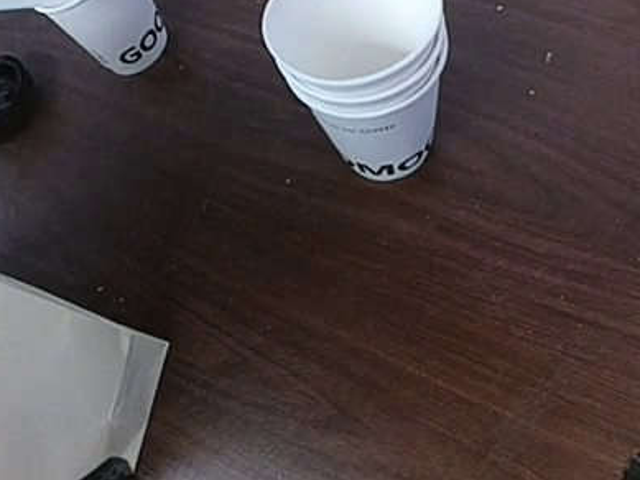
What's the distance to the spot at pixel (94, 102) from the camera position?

about 45.3 cm

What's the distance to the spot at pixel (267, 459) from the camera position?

about 33.3 cm

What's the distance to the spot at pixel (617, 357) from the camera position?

about 30.3 cm

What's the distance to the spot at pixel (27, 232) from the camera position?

about 42.8 cm

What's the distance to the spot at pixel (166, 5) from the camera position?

about 47.3 cm

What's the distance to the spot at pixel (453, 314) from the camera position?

about 33.5 cm

